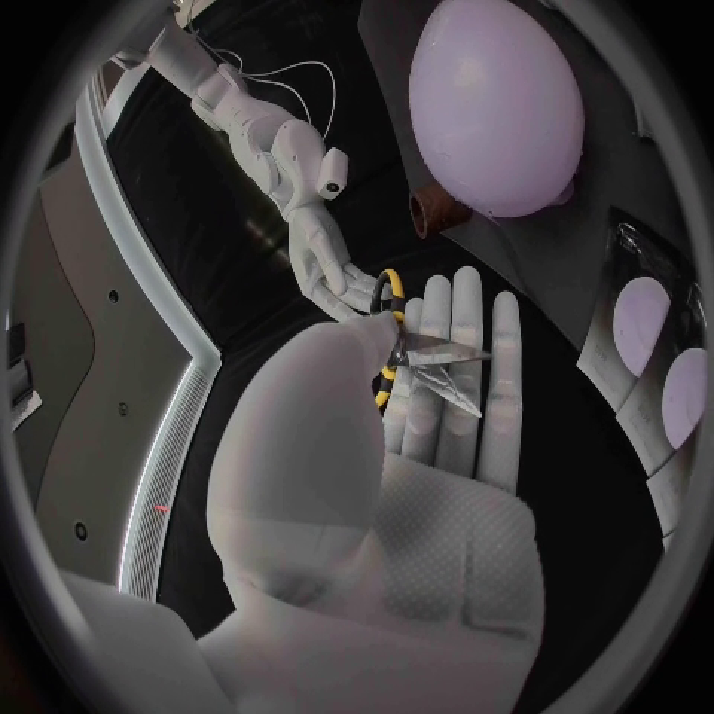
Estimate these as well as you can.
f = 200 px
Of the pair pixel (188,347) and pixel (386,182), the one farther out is pixel (188,347).
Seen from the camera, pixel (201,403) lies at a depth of 1.25 metres.
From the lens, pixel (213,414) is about 1.16 metres away.
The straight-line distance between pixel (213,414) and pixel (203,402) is 0.22 metres.
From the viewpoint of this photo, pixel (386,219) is 1.13 metres away.
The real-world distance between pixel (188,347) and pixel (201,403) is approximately 0.37 metres.
